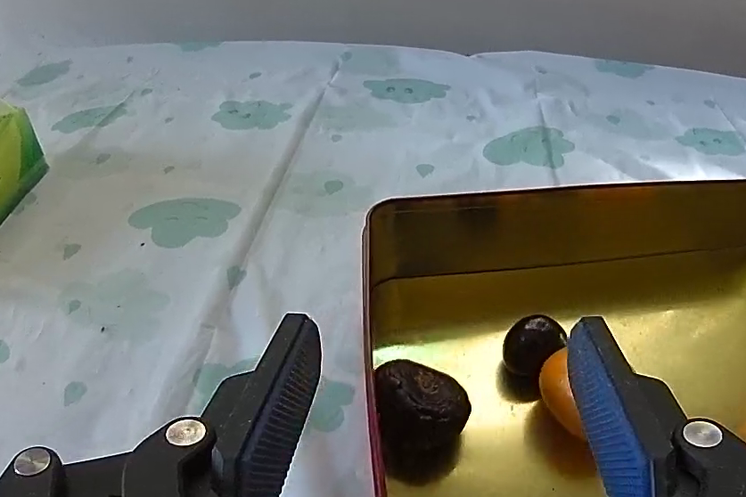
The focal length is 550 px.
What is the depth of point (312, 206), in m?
0.31
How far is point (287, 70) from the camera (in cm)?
45.0
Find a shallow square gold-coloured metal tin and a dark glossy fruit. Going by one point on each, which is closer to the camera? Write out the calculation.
Shallow square gold-coloured metal tin: at (713, 285), depth ≈ 26.2 cm
Dark glossy fruit: at (535, 337), depth ≈ 20.8 cm
Comparison: 20.8 < 26.2
Closer: dark glossy fruit
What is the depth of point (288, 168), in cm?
33.5
